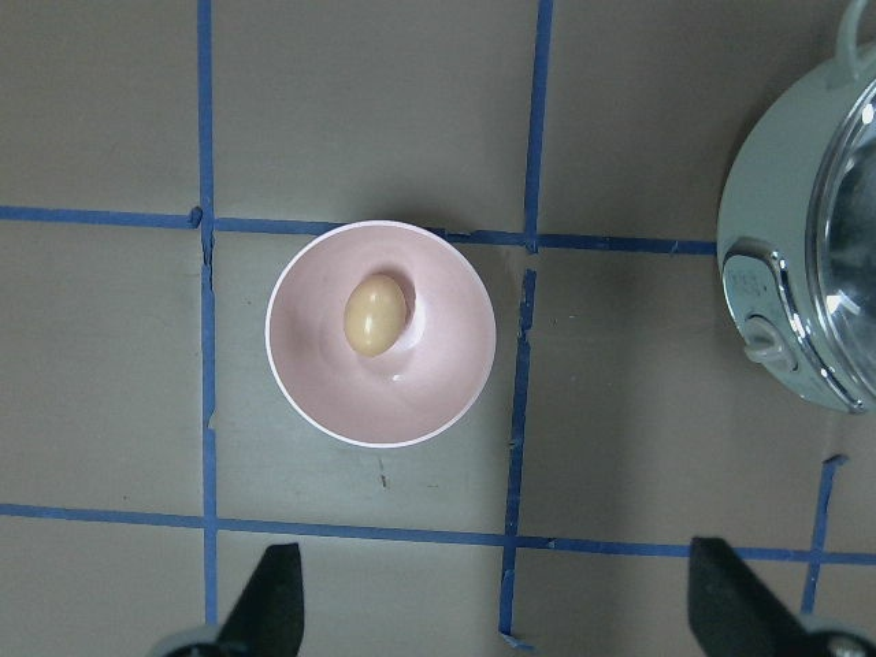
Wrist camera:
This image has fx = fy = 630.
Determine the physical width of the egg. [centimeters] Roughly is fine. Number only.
5
